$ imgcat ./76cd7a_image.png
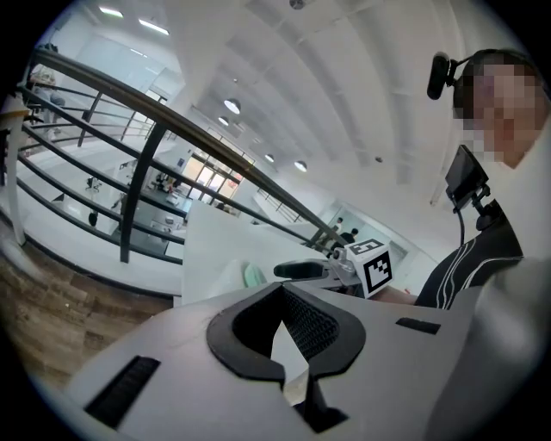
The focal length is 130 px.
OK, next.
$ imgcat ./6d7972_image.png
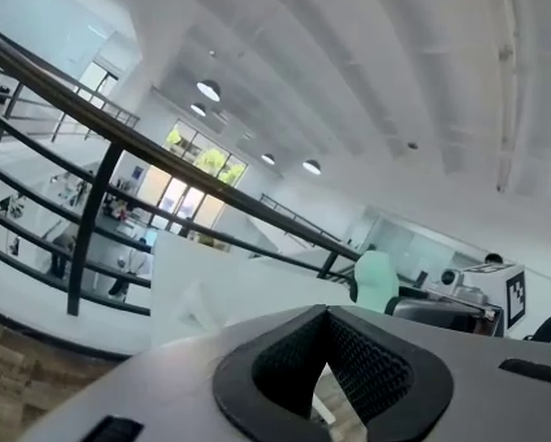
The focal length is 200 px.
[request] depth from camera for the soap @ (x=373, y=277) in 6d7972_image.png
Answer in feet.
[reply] 0.5 feet from the camera.
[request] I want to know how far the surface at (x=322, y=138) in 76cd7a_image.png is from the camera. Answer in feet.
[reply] The camera is 13.6 feet from the surface at (x=322, y=138) in 76cd7a_image.png.
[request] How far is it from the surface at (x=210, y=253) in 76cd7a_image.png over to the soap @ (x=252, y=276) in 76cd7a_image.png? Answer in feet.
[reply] The distance is about 0.5 feet.
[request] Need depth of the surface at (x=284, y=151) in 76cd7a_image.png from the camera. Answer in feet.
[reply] It's 20.6 feet away.
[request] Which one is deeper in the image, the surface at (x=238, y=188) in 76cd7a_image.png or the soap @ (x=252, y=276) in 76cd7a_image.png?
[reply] The surface at (x=238, y=188) in 76cd7a_image.png, by depth.
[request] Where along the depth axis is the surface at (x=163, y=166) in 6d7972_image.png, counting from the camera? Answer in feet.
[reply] It's roughly 2.5 feet from the lens.
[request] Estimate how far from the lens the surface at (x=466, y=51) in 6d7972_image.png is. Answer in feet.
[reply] I'd say 3.8 feet.
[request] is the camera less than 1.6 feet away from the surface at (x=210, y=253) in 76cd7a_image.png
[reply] Yes
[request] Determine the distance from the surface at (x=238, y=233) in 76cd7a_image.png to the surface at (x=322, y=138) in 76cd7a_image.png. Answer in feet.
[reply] Close to 16.4 feet.
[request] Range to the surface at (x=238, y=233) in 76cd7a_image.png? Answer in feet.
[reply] I'd say 1.7 feet.
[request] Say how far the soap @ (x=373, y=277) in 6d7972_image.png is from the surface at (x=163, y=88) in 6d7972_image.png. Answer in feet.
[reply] I get 25.4 feet.
